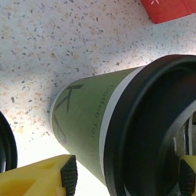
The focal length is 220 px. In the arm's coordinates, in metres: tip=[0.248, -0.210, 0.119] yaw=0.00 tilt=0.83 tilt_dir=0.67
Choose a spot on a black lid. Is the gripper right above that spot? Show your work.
Black lid: at (168, 137)
Spot straight below the gripper: (126, 165)
Gap right in the image ≈ 0.003 m
Gap up in the image ≈ 0.015 m
Image right, in the arm's axes = (cos(yaw), sin(yaw)) = (cos(0.00), sin(0.00)) = (1.000, 0.000)
Image up, in the arm's axes = (-sin(yaw), cos(yaw)) = (0.000, 1.000)
Move = gap right · image right + gap up · image up = 0.003 · (1.000, 0.000) + 0.015 · (0.000, 1.000) = (0.003, 0.015) m
Goal = tip + move = (0.248, -0.210) + (0.003, 0.015) = (0.251, -0.195) m
Distance to move = √(0.003² + 0.015²) = 0.015 m
Lined up (within 0.02 m)? 0.015 < 0.02, so yes
